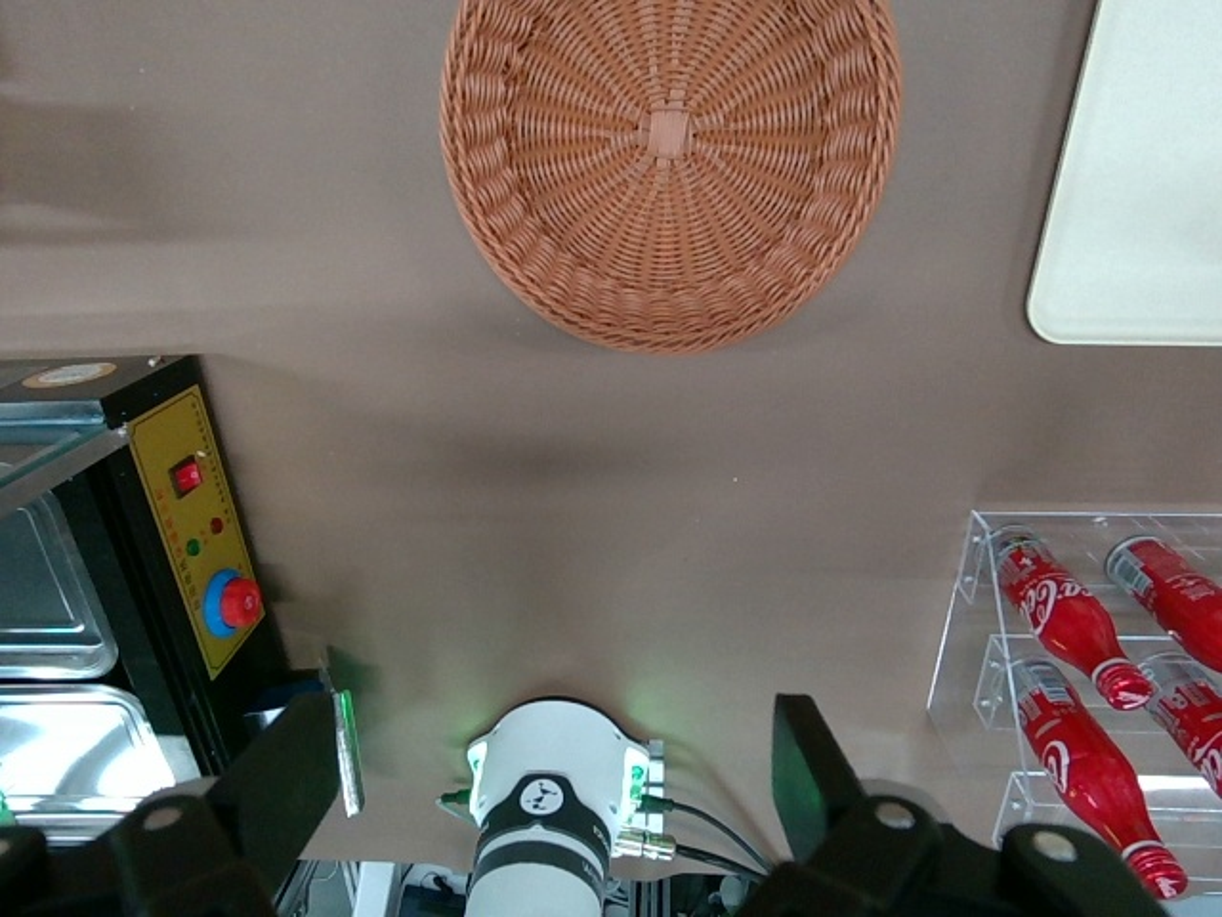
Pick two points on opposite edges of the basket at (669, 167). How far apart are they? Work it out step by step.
Real span ≈ 28.5 cm
Edges: (449, 176), (884, 176)
Apparent span = 884 - 449 = 435 px
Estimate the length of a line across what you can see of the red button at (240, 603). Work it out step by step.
Real span ≈ 4.2 cm
Edges: (240, 577), (240, 627)
Apparent span = 627 - 577 = 50 px
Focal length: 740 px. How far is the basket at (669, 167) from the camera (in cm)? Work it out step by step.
Depth = focal length · real span / apparent span = 740 · 28.5 / 435 = 48.5 cm
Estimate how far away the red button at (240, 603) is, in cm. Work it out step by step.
Depth = focal length · real span / apparent span = 740 · 4.2 / 50 = 62.2 cm
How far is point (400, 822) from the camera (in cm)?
83.5
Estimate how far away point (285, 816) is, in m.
0.125
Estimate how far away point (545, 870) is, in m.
0.578
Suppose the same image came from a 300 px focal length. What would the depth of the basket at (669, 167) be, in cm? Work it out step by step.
Depth = focal length · real span / apparent span = 300 · 28.5 / 435 = 19.7 cm
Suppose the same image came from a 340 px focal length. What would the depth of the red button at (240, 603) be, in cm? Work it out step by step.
Depth = focal length · real span / apparent span = 340 · 4.2 / 50 = 28.6 cm
